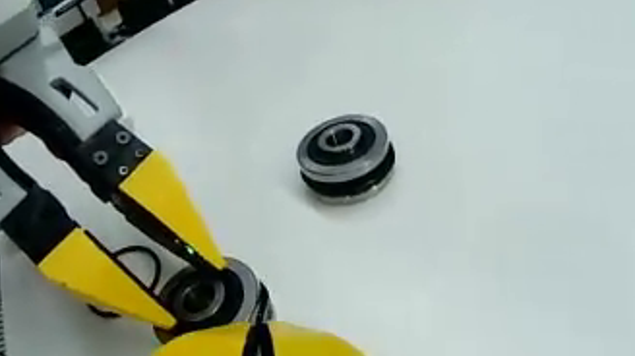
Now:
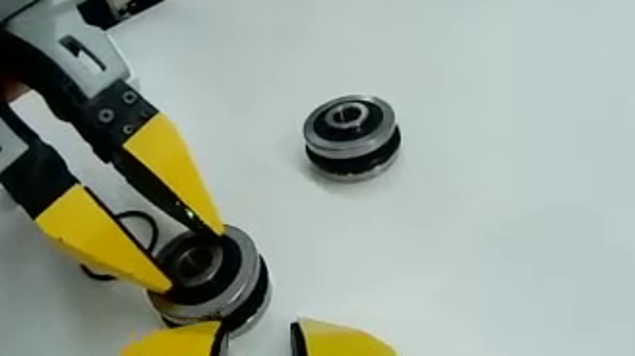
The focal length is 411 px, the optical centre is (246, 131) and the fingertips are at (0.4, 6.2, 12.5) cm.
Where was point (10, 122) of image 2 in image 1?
[7, 169]
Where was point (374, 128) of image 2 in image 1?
[368, 149]
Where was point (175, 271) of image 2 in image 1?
[178, 308]
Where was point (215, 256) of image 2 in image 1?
[218, 290]
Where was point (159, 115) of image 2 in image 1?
[153, 153]
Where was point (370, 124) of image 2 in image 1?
[364, 145]
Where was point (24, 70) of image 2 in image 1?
[17, 113]
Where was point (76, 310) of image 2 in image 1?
[86, 345]
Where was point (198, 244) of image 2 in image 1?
[200, 279]
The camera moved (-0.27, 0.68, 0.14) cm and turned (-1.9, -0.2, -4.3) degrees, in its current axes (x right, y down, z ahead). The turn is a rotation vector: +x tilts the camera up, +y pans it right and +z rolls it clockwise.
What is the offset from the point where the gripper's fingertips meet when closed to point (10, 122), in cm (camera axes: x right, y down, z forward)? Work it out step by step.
In image 1: (7, 169)
Lens distortion: too large to triangulate
Depth ≈ 13.3 cm
Right of the camera ≈ -8.7 cm
Down from the camera ≈ -0.3 cm
Offset = (right, down, depth) - fingertips = (-8.7, -0.3, 13.3) - (0.4, 6.2, 12.5) = (-9.1, -6.5, 0.8) cm
Between the fingers? no
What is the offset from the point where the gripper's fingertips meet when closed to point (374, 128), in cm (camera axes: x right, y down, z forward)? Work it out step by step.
In image 1: (368, 149)
Lens distortion: too large to triangulate
Depth ≈ 16.6 cm
Right of the camera = (x - centre x) * depth / focal length = (374 - 246) * 16.6 / 411 = 5.2 cm
Down from the camera = (y - centre y) * depth / focal length = (128 - 131) * 16.6 / 411 = -0.1 cm
Offset = (right, down, depth) - fingertips = (5.2, -0.1, 16.6) - (0.4, 6.2, 12.5) = (4.8, -6.3, 4.1) cm
Between the fingers? no
